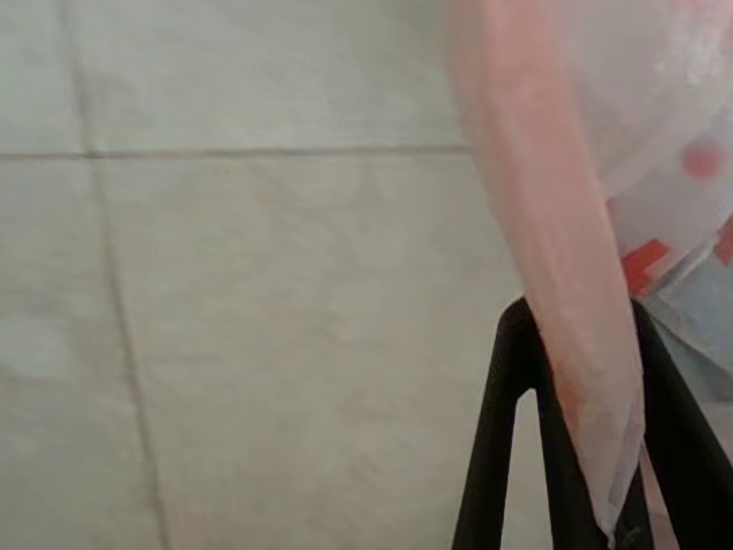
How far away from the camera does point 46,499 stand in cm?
46.4

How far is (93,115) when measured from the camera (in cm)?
39.0

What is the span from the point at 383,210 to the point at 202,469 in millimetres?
166

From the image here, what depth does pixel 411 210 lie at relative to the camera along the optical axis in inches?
16.06

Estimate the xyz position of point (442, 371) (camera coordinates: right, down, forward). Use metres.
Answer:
(0.038, 0.048, 0.442)

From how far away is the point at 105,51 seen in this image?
1.242 feet

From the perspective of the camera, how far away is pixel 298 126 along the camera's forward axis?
391 mm

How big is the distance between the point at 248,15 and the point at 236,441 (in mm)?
205

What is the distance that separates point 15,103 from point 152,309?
102 millimetres

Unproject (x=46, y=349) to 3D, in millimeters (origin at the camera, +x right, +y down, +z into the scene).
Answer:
(-147, 36, 434)

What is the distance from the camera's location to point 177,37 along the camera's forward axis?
376 mm

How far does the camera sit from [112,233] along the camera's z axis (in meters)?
0.41

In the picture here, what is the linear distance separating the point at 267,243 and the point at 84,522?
18.2 centimetres

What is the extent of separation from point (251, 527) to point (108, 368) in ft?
0.37

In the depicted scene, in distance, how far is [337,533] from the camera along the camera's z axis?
47.8 cm

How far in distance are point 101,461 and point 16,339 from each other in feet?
0.24

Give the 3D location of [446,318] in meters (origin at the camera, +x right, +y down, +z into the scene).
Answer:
(0.039, 0.021, 0.430)

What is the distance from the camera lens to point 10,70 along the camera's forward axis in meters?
0.38
